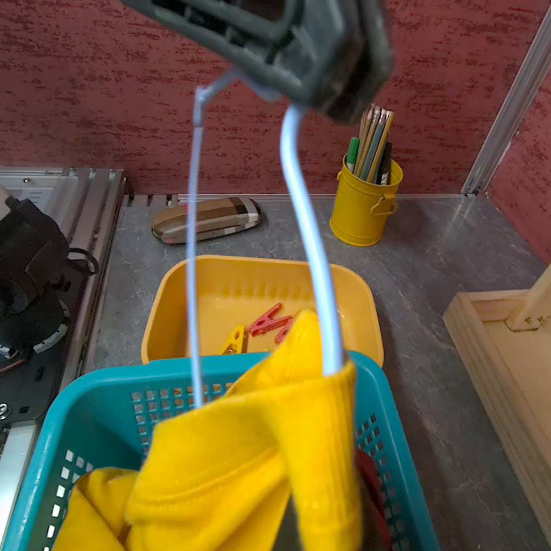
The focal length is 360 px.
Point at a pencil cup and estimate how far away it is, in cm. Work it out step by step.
Location: (366, 202)
Edge pixels: (335, 197), (396, 207)
Apparent size = sqrt((396 - 335)^2 + (207 - 197)^2) = 62 px
Real size ≈ 9.6 cm
Depth = focal length * real size / apparent size = 360 * 9.6 / 62 = 55.7 cm
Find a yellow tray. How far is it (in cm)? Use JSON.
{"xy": [240, 285], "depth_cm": 46.6}
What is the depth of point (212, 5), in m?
0.077
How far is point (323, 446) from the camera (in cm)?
6.4
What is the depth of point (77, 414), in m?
0.271
